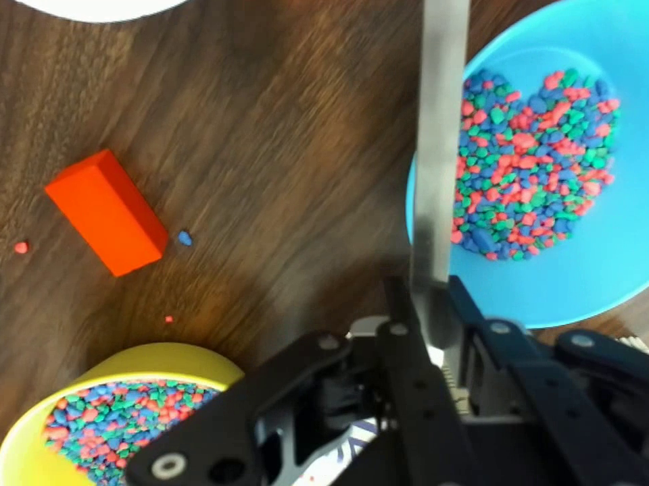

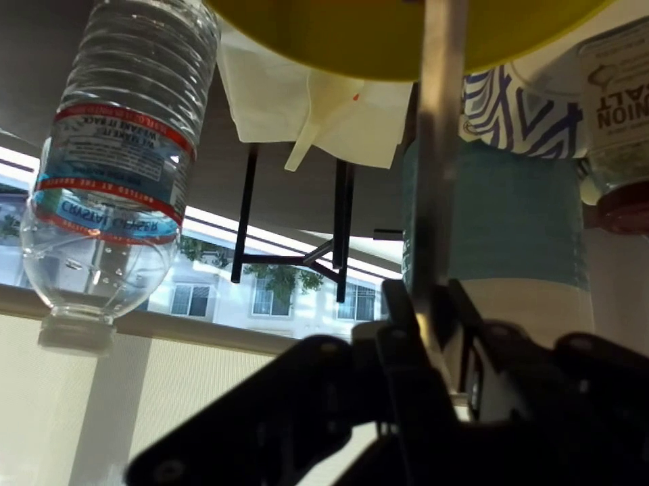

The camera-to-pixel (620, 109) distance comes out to 249mm.
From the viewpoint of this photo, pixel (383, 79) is 225mm away.
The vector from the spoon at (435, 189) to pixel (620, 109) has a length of 168mm.
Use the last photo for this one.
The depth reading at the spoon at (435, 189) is 142mm.
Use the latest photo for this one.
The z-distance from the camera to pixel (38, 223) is 197mm.
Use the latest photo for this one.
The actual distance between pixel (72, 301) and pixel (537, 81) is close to 282mm.
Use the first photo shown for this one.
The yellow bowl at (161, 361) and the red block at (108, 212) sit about 86mm from each other.
